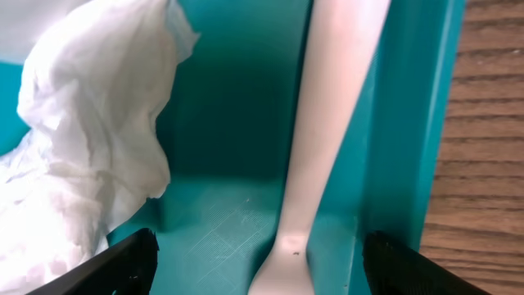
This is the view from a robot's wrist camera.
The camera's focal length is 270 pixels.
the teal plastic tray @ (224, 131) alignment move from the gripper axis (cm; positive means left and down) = (+1, -4)
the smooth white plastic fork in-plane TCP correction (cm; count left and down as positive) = (-3, -7)
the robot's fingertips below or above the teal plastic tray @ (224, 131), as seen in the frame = below
